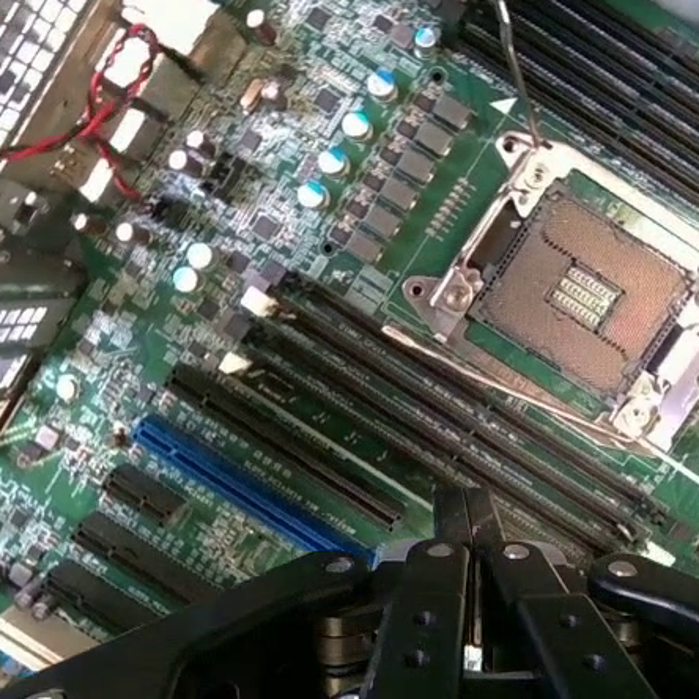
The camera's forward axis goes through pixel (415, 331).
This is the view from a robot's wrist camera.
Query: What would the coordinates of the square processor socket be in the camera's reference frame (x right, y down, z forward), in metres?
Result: [0.054, -0.013, 0.204]
